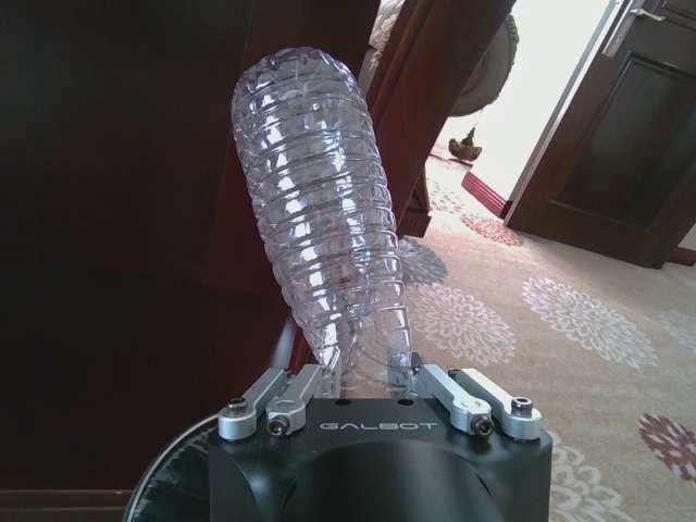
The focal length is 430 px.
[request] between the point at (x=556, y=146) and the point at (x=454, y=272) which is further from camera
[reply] the point at (x=556, y=146)
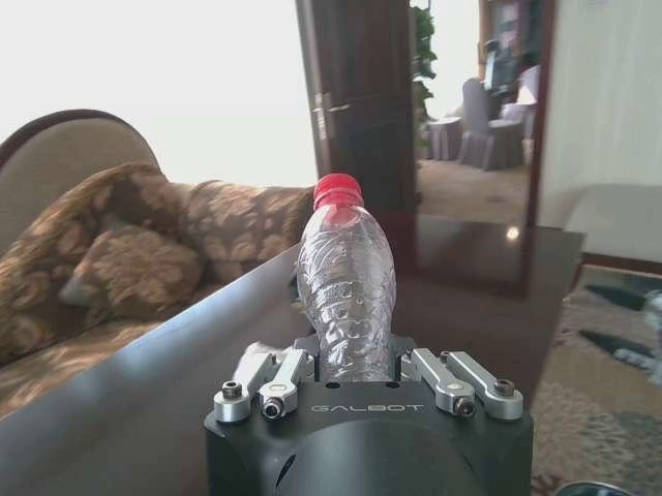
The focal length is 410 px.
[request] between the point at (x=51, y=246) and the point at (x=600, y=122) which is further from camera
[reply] the point at (x=600, y=122)
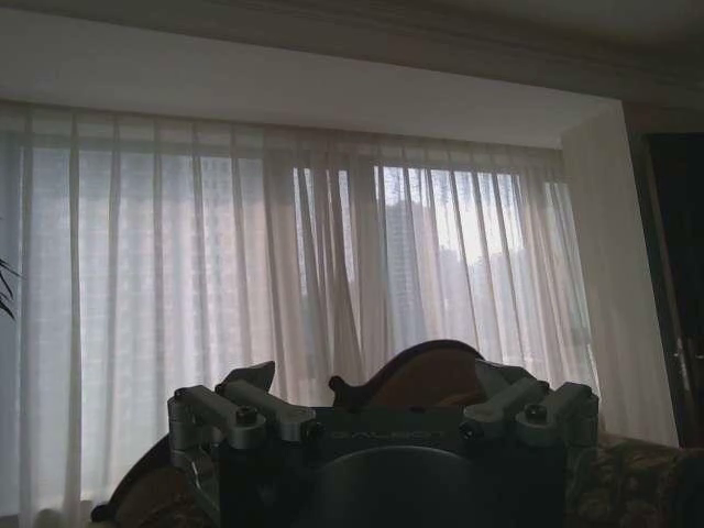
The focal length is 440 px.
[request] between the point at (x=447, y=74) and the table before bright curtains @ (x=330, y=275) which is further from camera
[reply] the table before bright curtains @ (x=330, y=275)
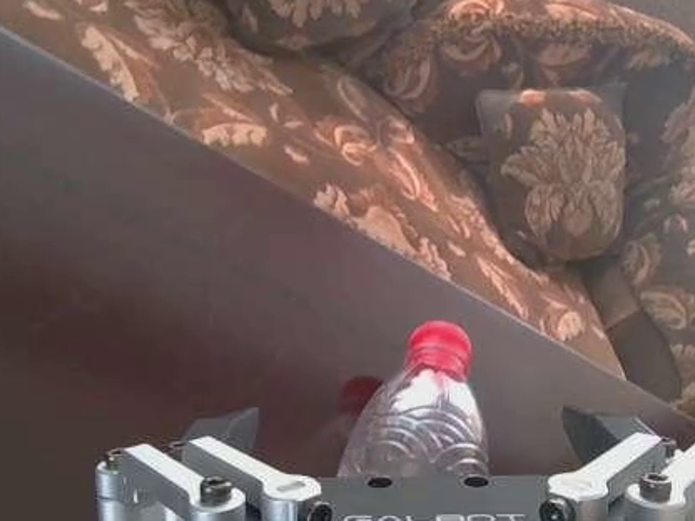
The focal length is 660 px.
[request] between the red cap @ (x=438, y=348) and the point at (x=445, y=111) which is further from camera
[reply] the point at (x=445, y=111)
